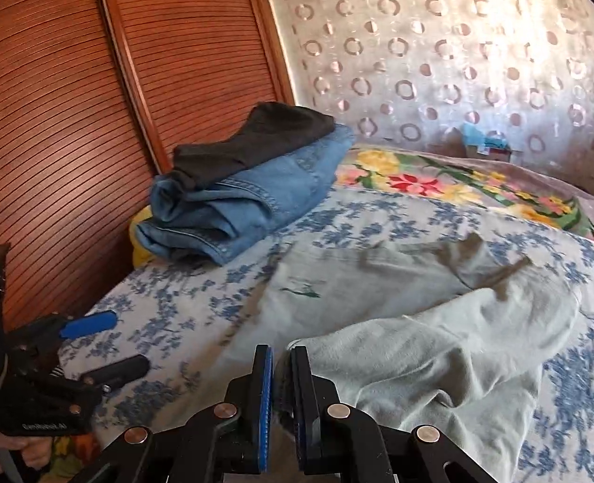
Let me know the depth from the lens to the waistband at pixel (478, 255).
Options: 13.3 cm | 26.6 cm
26.6 cm
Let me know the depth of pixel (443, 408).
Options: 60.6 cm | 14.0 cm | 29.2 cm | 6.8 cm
14.0 cm
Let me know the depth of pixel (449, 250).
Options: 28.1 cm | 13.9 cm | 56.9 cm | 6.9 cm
28.1 cm
